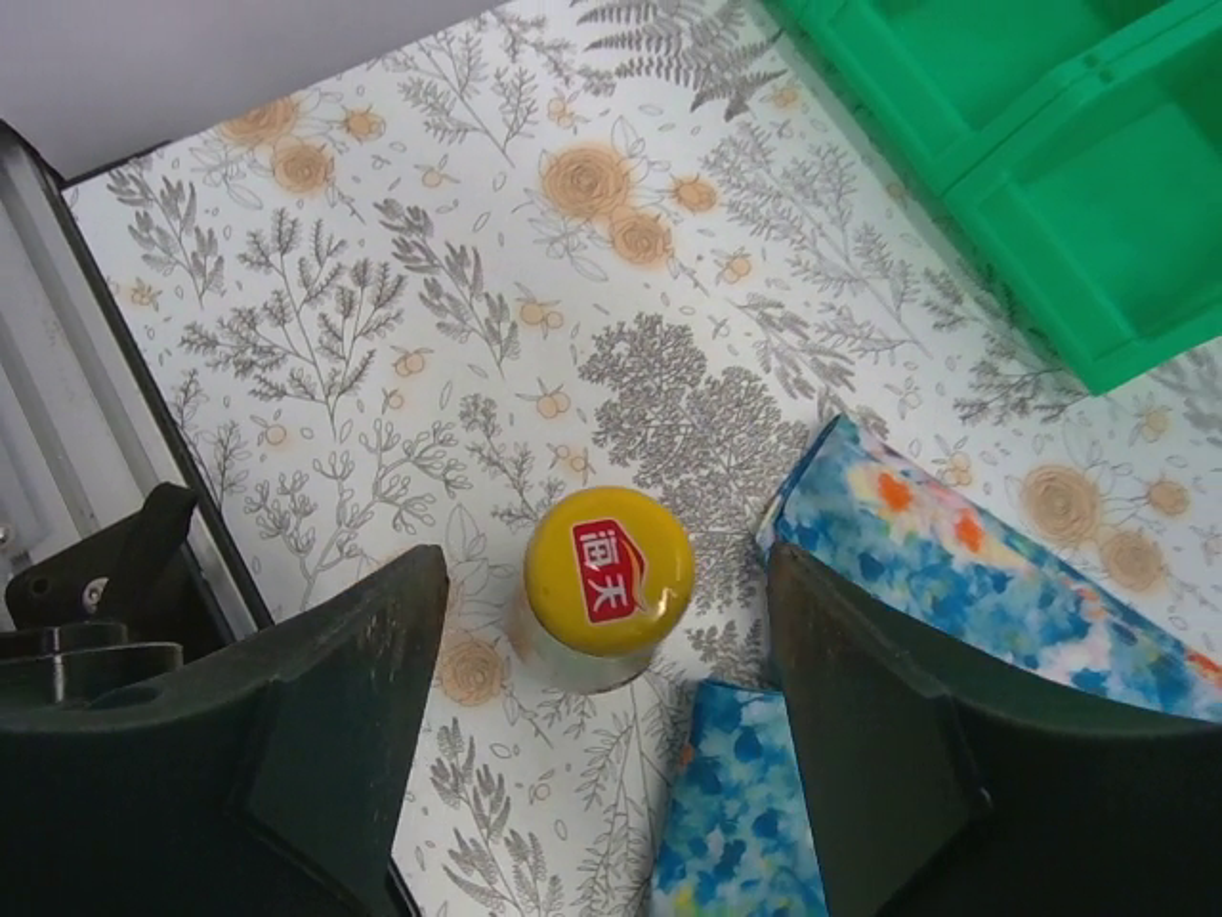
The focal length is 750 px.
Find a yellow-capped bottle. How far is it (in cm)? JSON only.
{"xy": [608, 572], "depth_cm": 14.1}
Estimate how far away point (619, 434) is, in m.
0.347
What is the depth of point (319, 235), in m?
0.363
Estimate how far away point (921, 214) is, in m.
0.389
